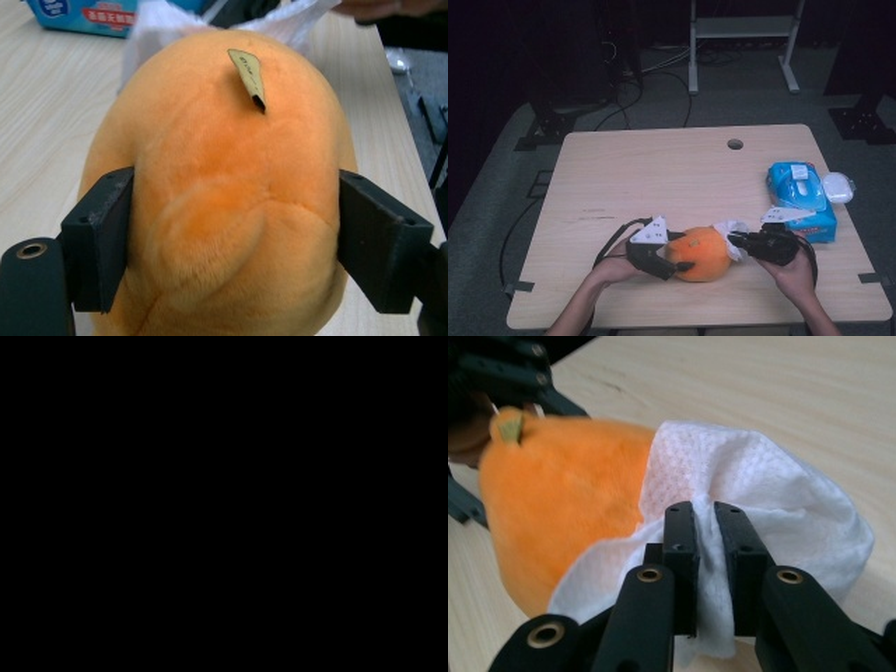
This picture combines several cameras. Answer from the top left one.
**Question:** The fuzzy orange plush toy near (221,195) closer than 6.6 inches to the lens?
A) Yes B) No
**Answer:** A

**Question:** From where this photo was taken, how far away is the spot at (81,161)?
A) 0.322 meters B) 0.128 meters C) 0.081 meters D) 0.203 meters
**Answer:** D

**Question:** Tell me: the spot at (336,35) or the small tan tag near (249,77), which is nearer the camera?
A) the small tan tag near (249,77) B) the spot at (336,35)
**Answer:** A

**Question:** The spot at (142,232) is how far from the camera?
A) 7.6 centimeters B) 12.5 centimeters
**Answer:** A

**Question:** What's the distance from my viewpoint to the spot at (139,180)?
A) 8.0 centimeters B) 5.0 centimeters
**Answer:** A

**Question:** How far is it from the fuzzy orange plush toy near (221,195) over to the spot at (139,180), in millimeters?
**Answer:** 24 millimeters

